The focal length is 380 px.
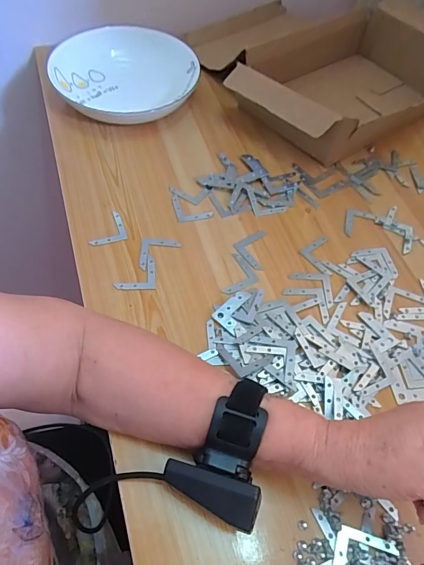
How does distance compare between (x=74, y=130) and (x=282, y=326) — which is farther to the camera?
(x=74, y=130)

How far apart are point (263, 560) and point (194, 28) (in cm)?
84.3

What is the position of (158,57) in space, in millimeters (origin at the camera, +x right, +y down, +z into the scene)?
(-85, -326, 627)

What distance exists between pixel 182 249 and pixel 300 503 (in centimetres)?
27.7

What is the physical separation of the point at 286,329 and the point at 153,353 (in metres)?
0.158

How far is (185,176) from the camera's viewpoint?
0.498 m

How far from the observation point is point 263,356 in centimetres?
35.2

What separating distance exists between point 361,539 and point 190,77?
64.2 cm

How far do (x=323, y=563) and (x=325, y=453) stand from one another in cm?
10.3

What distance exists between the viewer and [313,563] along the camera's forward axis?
256mm

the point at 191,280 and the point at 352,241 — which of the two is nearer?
the point at 191,280

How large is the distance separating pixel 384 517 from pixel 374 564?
0.036 m

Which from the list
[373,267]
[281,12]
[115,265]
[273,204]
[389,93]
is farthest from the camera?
[281,12]

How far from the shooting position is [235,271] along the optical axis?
0.421m

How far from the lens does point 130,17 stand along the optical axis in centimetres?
66.7

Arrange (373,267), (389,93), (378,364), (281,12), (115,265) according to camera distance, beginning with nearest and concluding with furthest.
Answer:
1. (378,364)
2. (115,265)
3. (373,267)
4. (389,93)
5. (281,12)

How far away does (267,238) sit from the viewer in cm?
45.6

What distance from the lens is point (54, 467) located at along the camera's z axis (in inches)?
15.89

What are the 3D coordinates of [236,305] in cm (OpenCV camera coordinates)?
(2.4, 2.7, 38.5)

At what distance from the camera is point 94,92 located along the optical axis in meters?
0.659

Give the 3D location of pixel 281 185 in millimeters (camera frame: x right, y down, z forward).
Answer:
(84, -114, 513)

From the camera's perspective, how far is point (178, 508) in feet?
0.890

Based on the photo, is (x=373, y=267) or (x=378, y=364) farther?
(x=373, y=267)
